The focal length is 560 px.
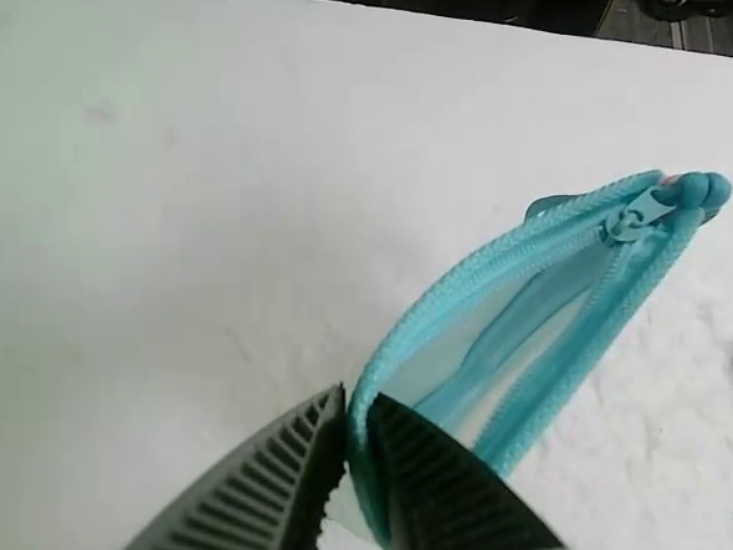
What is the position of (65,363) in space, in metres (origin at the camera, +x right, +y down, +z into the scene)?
(-0.181, 0.053, 0.342)

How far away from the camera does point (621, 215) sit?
16.3 centimetres

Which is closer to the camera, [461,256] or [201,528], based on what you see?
[201,528]

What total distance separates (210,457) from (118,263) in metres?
0.14

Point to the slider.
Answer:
(630, 220)

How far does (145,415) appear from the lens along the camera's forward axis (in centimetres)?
32.8

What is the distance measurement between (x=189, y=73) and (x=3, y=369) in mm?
243

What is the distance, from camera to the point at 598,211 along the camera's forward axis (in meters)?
0.16

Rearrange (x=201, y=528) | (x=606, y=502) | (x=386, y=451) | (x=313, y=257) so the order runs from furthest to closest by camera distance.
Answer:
(x=313, y=257) → (x=606, y=502) → (x=386, y=451) → (x=201, y=528)

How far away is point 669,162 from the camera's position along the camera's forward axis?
0.40 metres

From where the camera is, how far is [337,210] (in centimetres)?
38.4

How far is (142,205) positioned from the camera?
38.6 cm

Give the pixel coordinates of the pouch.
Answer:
(528, 322)

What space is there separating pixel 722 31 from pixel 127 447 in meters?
1.52

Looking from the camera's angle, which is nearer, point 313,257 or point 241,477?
point 241,477

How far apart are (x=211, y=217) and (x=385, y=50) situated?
7.50 inches

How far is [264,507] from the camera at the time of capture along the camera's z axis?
9.8cm

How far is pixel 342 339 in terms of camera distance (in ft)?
1.14

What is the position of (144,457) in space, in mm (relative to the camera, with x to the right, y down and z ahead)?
(-125, 103, 319)
